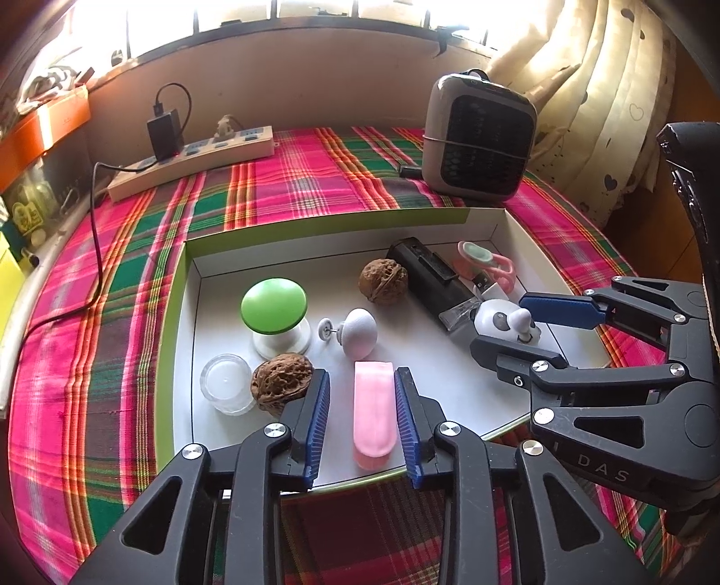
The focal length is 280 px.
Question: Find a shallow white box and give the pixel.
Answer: (511, 225)

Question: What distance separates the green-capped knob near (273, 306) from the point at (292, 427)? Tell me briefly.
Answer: Just about 0.063 m.

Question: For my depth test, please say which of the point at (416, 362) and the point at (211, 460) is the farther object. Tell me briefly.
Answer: The point at (416, 362) is further away.

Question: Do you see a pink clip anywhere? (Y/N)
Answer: Y

